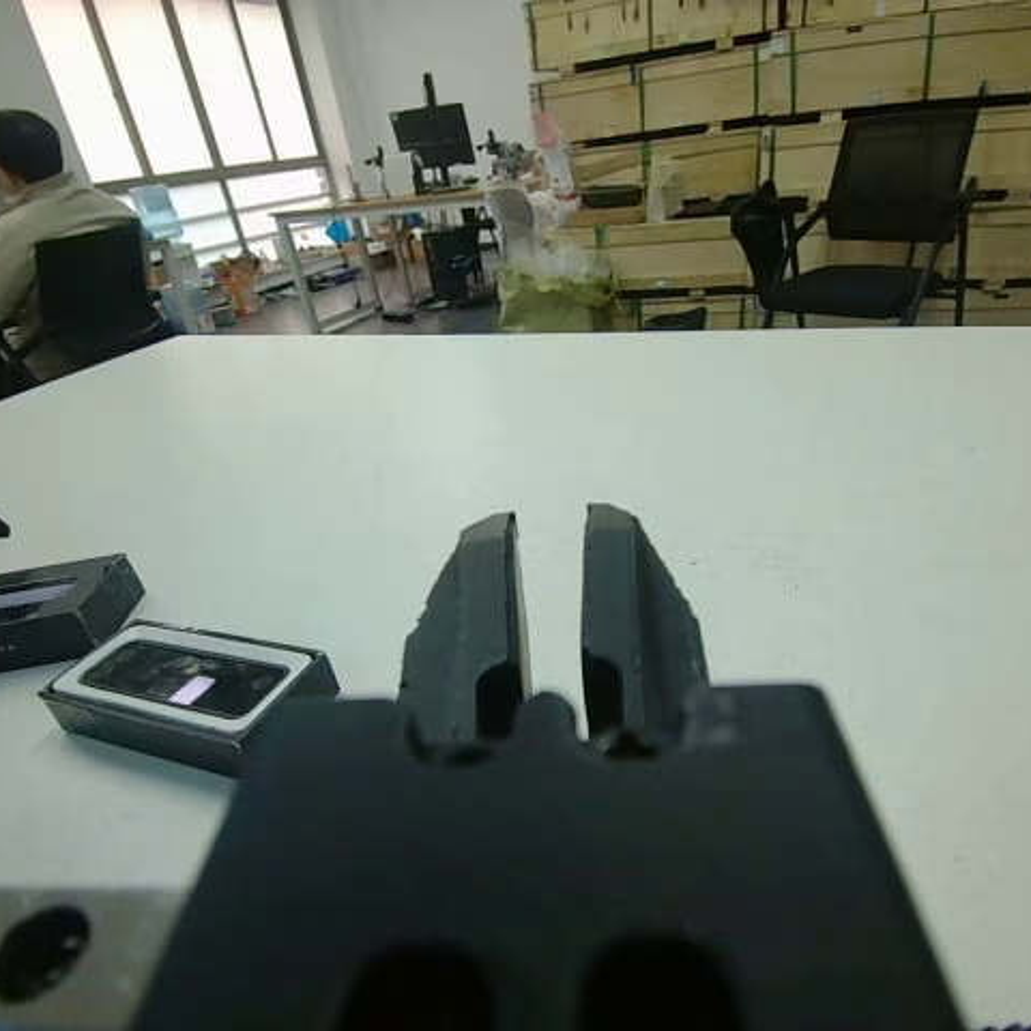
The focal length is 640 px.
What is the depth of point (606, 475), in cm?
41.9
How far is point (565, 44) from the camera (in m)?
2.64
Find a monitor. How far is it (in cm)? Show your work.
Position in the image: (428, 129)
Edges: (397, 143), (469, 131)
Size in pixels = √((469 - 397)² + (143 - 131)²) = 73 px
True size ≈ 41.0 cm
Depth = focal length · true size / size in pixels = 640 · 41.0 / 73 = 359.5 cm
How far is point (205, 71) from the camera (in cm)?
393.9
